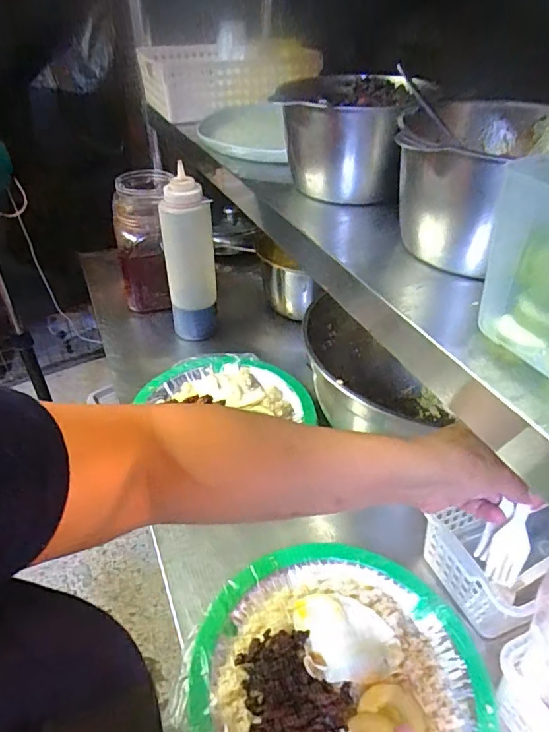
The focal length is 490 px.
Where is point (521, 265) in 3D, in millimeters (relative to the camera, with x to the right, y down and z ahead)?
(163, -66, 335)

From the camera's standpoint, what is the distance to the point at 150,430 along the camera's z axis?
0.317 m

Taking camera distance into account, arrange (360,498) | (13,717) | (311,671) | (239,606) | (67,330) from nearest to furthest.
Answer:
(13,717) → (360,498) → (311,671) → (239,606) → (67,330)

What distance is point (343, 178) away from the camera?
545 millimetres

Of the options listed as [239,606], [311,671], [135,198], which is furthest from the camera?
[135,198]

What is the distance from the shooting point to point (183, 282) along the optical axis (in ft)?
2.840

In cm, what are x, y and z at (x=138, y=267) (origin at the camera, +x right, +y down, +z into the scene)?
(-24.2, -17.5, 87.1)

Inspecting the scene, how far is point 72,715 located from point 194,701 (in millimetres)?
234

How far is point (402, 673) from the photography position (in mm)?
426

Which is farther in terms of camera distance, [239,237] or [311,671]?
[239,237]

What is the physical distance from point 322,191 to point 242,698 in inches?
20.15

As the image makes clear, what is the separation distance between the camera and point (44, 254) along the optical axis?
1343 mm

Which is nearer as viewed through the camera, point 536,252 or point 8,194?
point 536,252

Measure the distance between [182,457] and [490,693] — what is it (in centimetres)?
34.4

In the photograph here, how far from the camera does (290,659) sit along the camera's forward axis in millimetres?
424

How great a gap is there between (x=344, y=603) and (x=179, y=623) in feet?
0.549

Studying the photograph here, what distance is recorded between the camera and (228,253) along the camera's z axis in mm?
1086

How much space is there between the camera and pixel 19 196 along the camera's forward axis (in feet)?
3.671

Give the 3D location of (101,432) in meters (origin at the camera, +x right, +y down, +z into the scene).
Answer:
(-0.104, 0.040, 0.289)

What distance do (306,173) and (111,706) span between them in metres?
0.513

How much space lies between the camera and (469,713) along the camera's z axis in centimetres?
41.4

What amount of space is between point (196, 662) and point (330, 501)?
0.212 meters

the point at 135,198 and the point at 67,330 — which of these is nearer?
the point at 135,198
